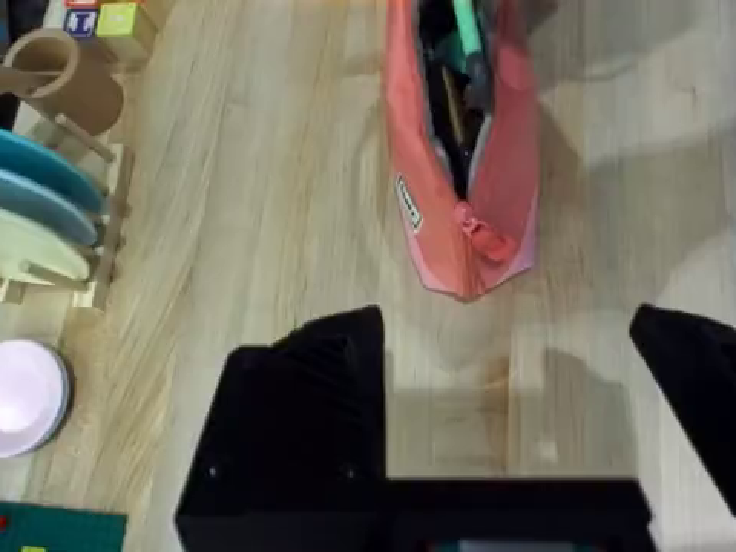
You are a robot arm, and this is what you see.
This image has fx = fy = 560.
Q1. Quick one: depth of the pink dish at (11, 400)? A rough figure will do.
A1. Approximately 39 cm.

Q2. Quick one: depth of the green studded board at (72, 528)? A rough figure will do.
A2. Approximately 37 cm.

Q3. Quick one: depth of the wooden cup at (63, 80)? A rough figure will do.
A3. Approximately 40 cm.

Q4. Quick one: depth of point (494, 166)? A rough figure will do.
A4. Approximately 31 cm.

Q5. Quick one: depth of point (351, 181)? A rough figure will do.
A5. Approximately 41 cm.

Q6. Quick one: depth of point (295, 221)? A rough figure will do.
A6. Approximately 41 cm.

